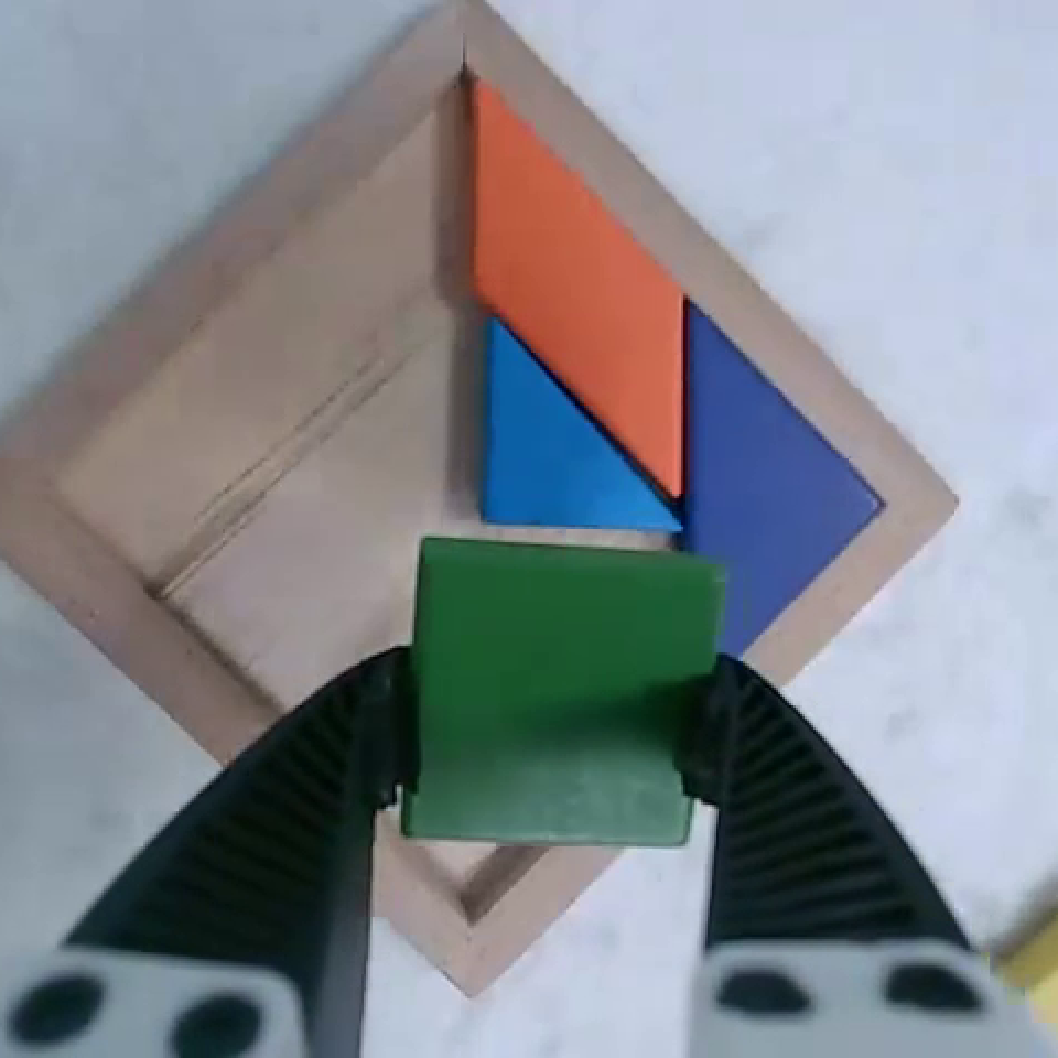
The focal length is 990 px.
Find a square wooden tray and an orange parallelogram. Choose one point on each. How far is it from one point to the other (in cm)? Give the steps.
Square wooden tray: at (212, 270), depth ≈ 15.5 cm
Orange parallelogram: at (576, 274), depth ≈ 15.5 cm
Offset in the image plane ≈ 5.7 cm
Depth offset = 15.5 − 15.5 = 0.0 cm
Straight-line distance = √(offset in the image plane² + depth offset²) = √(5.7² + 0.0²) = 5.7 cm
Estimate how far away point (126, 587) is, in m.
0.162
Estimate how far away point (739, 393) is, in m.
0.159
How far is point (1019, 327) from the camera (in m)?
0.168
